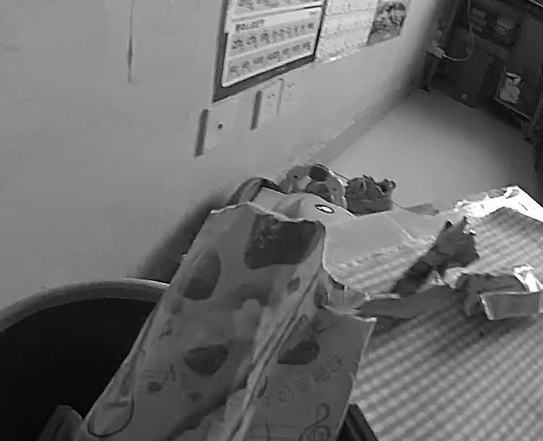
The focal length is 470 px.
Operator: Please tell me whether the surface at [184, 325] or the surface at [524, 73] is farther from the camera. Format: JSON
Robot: {"result": "surface at [524, 73]"}
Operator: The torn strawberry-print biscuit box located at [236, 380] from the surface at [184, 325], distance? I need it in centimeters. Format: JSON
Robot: {"result_cm": 1.8}
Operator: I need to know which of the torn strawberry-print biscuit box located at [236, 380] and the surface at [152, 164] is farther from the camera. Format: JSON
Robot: {"result": "surface at [152, 164]"}
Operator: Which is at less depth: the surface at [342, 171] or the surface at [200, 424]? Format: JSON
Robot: {"result": "surface at [200, 424]"}
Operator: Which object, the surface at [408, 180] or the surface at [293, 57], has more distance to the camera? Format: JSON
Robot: {"result": "surface at [408, 180]"}
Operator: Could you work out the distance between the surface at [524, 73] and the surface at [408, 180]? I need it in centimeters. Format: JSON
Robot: {"result_cm": 134.8}
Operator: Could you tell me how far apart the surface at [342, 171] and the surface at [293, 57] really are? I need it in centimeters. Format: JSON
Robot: {"result_cm": 59.2}
